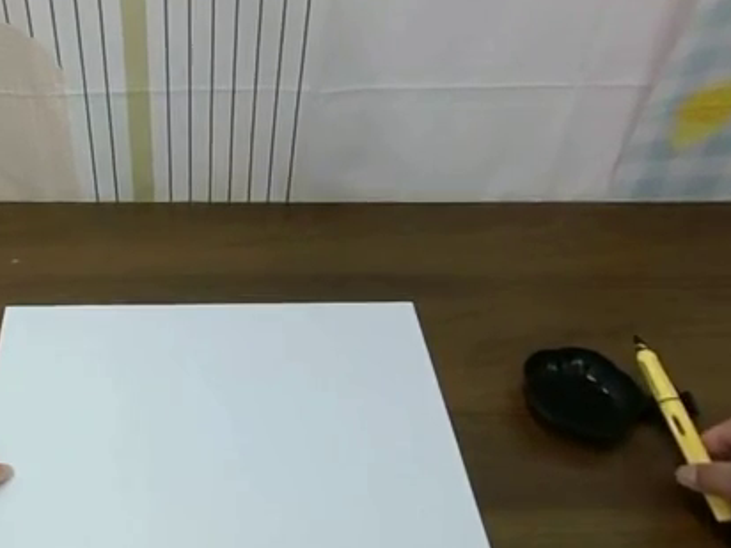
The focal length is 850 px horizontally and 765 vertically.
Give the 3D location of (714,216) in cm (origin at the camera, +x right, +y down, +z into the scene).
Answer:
(28.3, -5.7, 77.7)

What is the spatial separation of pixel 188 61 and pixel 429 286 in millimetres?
259

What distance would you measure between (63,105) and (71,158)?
0.189ft

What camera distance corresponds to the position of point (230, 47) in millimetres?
589

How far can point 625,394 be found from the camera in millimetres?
606

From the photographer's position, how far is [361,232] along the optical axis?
71.2 cm

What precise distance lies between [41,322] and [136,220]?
138 millimetres

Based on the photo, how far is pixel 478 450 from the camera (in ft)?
1.860

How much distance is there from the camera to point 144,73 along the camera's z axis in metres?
0.593

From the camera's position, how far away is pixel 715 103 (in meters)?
0.712

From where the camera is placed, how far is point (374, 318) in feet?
2.073

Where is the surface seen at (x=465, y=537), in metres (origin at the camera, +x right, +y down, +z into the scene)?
(0.052, 0.162, 0.518)

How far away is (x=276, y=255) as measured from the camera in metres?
0.670

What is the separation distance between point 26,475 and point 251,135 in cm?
32.4

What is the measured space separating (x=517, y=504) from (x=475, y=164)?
0.999ft

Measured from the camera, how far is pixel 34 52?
556mm

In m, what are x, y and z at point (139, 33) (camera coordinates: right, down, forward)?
(-0.157, -0.187, 0.565)
